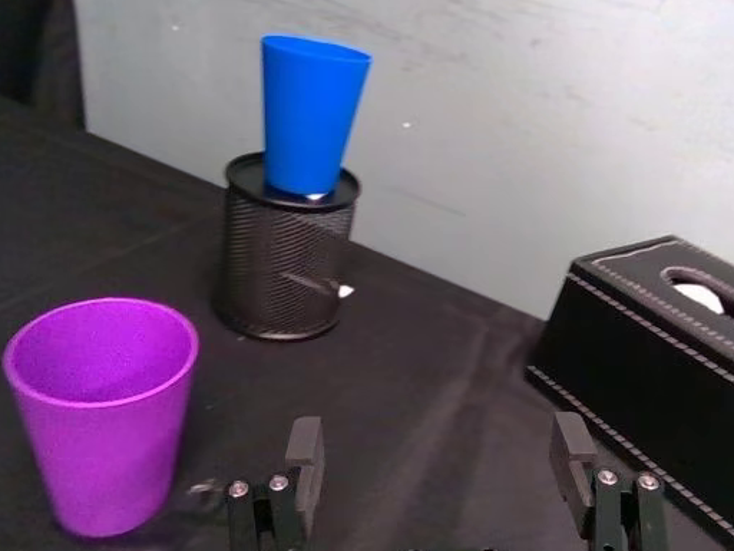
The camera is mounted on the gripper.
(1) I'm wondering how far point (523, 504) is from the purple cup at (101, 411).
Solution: 20.7 cm
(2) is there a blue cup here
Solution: Yes
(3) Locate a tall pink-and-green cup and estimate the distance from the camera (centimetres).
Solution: No tall pink-and-green cup visible
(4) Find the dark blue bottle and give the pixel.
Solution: Not in view
